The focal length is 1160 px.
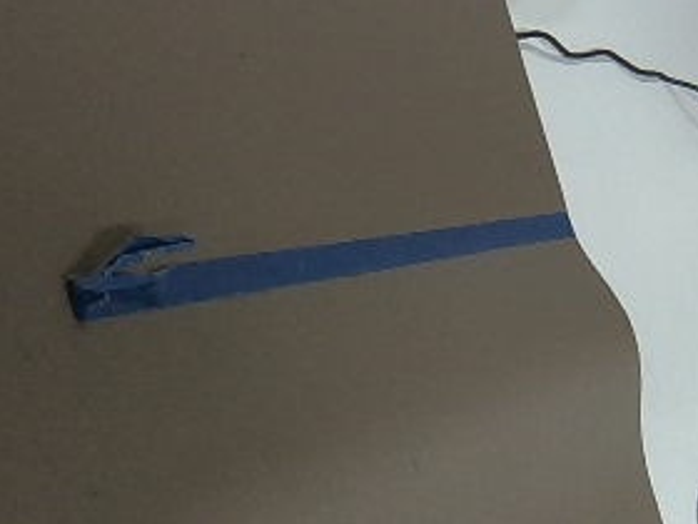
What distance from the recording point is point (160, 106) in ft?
0.96

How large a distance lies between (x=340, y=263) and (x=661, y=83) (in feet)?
1.72

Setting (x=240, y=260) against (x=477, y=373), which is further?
(x=477, y=373)

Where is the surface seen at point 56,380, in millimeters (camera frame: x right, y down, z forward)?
(-60, 25, 248)

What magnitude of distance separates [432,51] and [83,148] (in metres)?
0.15

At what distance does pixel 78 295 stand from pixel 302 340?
6.8cm

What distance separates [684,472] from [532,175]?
315 millimetres

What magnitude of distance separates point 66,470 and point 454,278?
155 mm

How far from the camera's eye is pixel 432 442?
1.083 ft

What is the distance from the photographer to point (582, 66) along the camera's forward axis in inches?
27.70

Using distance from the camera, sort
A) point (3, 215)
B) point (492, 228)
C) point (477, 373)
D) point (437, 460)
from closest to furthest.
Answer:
point (3, 215), point (437, 460), point (477, 373), point (492, 228)

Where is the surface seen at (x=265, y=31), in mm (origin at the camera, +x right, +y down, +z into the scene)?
(-22, -63, 331)

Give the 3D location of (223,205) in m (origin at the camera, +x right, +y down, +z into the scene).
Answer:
(-0.031, -0.014, 0.299)

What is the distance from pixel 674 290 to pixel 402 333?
0.42 meters

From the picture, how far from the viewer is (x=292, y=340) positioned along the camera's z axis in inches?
11.88

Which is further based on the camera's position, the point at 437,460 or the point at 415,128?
the point at 415,128

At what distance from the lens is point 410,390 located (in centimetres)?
32.9

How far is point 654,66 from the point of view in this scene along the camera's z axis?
78.4cm

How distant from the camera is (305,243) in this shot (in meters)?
0.32

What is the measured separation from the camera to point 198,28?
0.31m

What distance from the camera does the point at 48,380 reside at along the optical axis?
24.7cm

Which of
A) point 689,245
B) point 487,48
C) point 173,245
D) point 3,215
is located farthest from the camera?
point 689,245

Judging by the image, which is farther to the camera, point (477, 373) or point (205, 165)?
point (477, 373)
